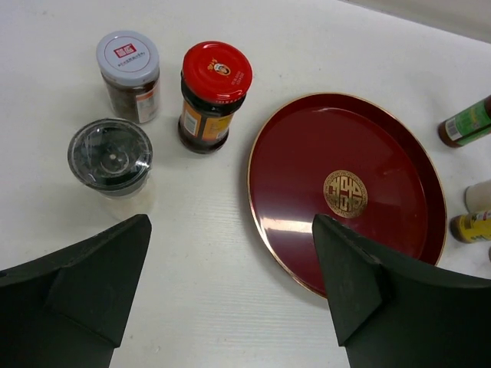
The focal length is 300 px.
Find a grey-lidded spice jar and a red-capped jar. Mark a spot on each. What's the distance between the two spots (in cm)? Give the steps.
Grey-lidded spice jar: pixel (126, 54), depth ≈ 30.2 cm
Red-capped jar: pixel (217, 70), depth ≈ 27.5 cm
Gap in the image plane ≈ 9.8 cm
Depth gap = 30.2 - 27.5 = 2.7 cm
Distance = sqrt(gap in the image plane^2 + depth gap^2) = sqrt(9.8^2 + 2.7^2) = 10.2 cm
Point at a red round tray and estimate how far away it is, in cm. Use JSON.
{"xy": [333, 155], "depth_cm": 43.7}
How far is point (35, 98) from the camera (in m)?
0.361
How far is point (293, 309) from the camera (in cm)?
36.1
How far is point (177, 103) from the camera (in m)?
0.405
